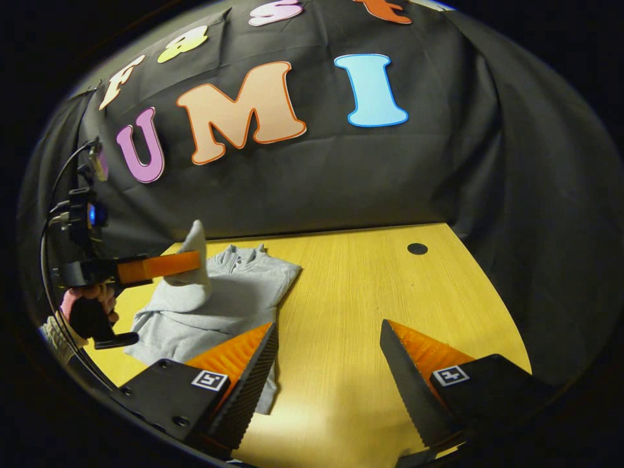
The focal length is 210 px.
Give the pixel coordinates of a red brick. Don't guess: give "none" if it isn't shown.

none

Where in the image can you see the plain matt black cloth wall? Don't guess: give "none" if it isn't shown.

(496, 182)

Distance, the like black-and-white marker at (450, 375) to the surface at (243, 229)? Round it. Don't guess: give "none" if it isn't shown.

29 in.

